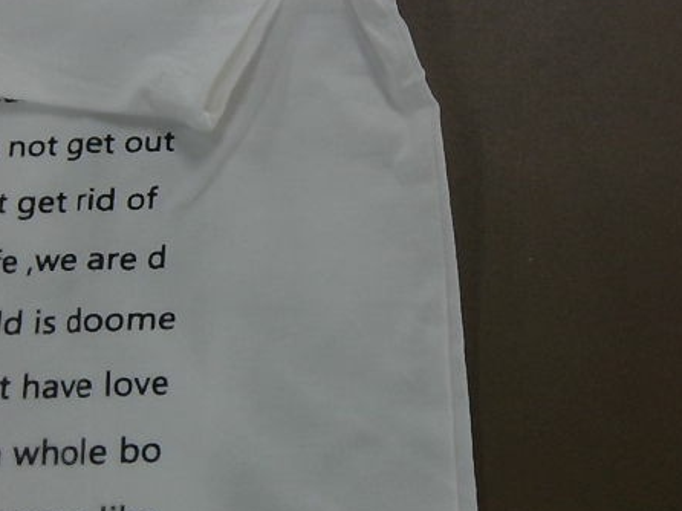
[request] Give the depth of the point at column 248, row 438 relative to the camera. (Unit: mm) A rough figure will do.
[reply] 246
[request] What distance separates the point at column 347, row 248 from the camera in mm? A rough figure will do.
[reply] 257
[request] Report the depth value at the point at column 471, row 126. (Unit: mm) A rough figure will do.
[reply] 264
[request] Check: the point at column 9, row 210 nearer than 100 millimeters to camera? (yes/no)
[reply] no
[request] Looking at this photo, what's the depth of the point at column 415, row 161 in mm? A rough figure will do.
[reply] 259
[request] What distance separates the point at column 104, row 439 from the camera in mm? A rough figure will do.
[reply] 251
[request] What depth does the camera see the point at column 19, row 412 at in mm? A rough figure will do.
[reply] 256
